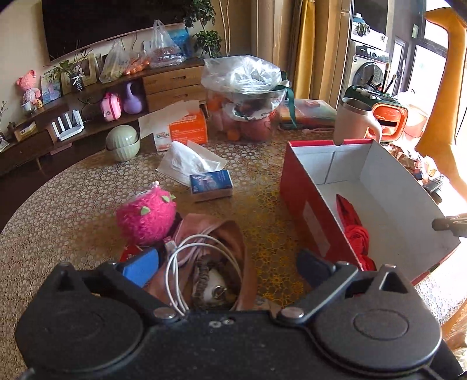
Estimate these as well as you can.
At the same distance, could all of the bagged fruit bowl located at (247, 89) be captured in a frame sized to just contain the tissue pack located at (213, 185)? no
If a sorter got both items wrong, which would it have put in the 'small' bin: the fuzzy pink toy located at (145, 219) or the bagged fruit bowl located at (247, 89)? the bagged fruit bowl
